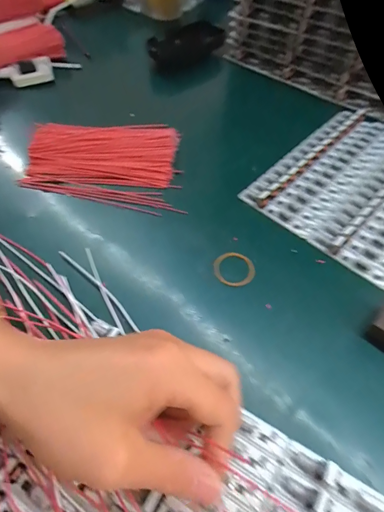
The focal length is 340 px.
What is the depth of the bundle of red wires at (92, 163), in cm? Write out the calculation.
Opposite edges: (19, 184), (180, 186)
True size ≈ 16.5 cm
Apparent size = √((180 - 19)² + (186 - 184)²) = 161 px
Distance from the camera = focal length · true size / apparent size = 340 · 16.5 / 161 = 34.8 cm
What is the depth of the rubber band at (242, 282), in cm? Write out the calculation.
Opposite edges: (213, 270), (255, 270)
True size ≈ 3.4 cm
Apparent size = 255 - 213 = 42 px
Distance from the camera = focal length · true size / apparent size = 340 · 3.4 / 42 = 27.5 cm
